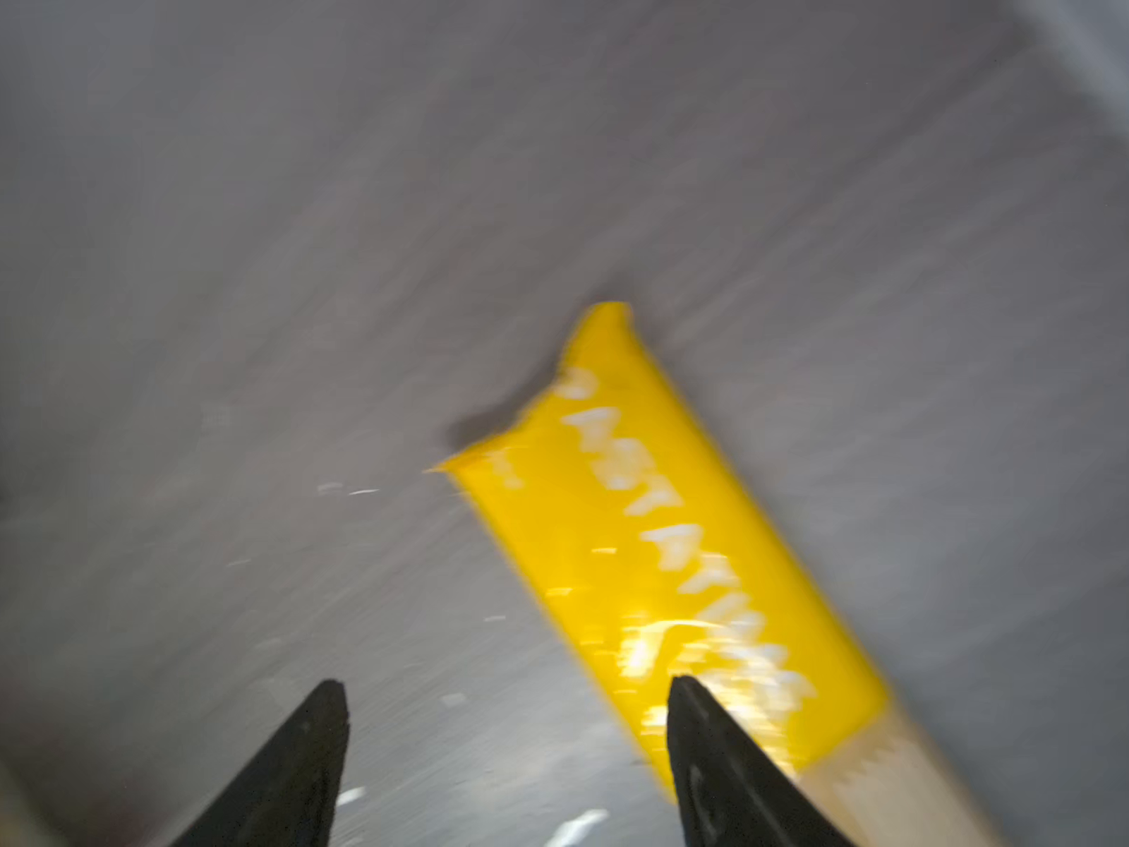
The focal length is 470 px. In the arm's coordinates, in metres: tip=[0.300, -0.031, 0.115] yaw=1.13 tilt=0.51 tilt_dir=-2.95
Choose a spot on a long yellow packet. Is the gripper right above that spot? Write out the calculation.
Long yellow packet: at (649, 554)
Going straight down, the gripper lands at: (575, 561)
Offset right in the image ~ 0.026 m
Offset up in the image ~ 0.006 m
Image right, in the arm's axes = (cos(yaw), sin(yaw)) = (cos(1.13), sin(1.13)) = (0.427, 0.904)
Image up, in the arm's axes = (-sin(yaw), cos(yaw)) = (-0.904, 0.427)
Move = offset right * image right + offset up * image up = 0.026 * (0.427, 0.904) + 0.006 * (-0.904, 0.427) = (0.006, 0.026) m
Goal = tip + move = (0.300, -0.031) + (0.006, 0.026) = (0.306, -0.005) m
Length of the move = sqrt(0.006**2 + 0.026**2) = 0.027 m
Lined up (within 0.02 m)? 0.027 >= 0.02, so no
